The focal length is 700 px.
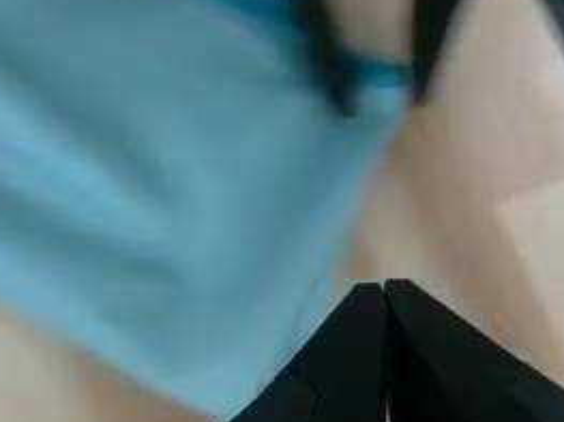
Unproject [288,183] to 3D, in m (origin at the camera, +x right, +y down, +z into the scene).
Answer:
(0.002, -0.008, 0.197)

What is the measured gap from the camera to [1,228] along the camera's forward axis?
0.177m

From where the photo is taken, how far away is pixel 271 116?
0.666 ft

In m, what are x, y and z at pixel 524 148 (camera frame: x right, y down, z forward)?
(0.077, -0.020, 0.216)

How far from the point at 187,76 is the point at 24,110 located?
0.045 metres

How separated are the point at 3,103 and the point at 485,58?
0.148 metres

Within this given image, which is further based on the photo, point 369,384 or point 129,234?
point 129,234

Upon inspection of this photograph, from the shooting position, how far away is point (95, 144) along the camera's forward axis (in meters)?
0.190

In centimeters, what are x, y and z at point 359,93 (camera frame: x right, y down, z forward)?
(2.4, -3.6, 21.1)

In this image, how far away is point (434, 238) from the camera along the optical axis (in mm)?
200

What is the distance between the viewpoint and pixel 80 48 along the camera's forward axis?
0.651 feet

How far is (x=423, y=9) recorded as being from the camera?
0.618 feet

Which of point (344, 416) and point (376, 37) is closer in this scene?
point (344, 416)

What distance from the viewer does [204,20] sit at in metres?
0.209

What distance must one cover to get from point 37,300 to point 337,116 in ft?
0.320

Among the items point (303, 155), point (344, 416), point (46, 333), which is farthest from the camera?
point (303, 155)

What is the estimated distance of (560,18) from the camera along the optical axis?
23.8 cm

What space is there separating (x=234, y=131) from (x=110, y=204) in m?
0.040

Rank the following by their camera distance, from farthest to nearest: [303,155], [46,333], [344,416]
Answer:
[303,155] → [46,333] → [344,416]

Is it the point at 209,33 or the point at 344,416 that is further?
the point at 209,33

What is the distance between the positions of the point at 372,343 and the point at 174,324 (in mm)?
105

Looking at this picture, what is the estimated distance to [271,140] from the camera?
7.90 inches

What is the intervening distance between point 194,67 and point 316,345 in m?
0.139
